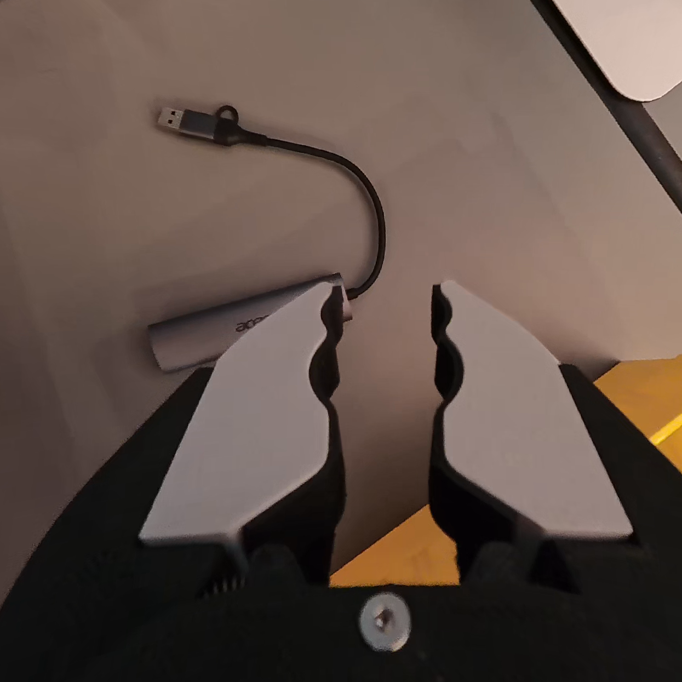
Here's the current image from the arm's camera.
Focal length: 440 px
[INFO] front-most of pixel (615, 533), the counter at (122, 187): Pixel (615, 533).
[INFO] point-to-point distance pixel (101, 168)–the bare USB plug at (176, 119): 5.2 centimetres.
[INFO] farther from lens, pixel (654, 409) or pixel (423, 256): Pixel (423, 256).
